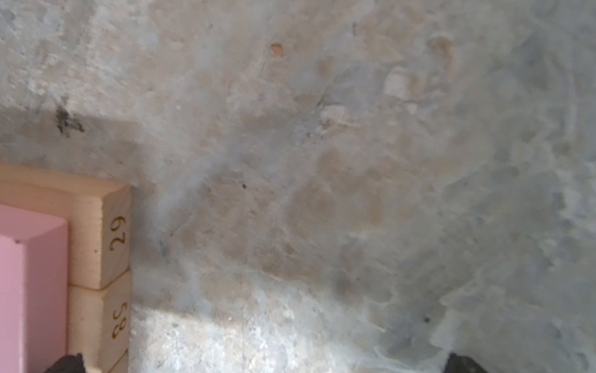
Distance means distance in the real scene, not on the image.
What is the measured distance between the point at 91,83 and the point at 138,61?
1.6 centimetres

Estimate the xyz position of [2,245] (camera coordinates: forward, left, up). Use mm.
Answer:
(81, 67, -12)

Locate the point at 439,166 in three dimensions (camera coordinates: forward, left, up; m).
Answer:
(0.096, -0.034, 0.005)

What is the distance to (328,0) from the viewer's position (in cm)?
9.0

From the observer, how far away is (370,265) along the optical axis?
103 millimetres

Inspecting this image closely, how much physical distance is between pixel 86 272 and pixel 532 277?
11.2 centimetres

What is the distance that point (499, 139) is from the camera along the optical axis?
0.093 m

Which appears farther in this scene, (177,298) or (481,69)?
(177,298)

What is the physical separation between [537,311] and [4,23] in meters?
0.161

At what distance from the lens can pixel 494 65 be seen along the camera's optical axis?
90 millimetres

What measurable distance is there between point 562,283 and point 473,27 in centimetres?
6.1

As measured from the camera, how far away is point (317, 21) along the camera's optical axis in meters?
0.091

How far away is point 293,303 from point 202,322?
0.028 metres

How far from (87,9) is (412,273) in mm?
110

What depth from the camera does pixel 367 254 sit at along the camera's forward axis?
0.102 m

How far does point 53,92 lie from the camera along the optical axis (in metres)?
0.103

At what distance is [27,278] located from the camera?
0.083 meters

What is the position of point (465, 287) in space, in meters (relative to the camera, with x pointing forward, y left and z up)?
(0.101, -0.041, -0.023)

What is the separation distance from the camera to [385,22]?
9.0cm
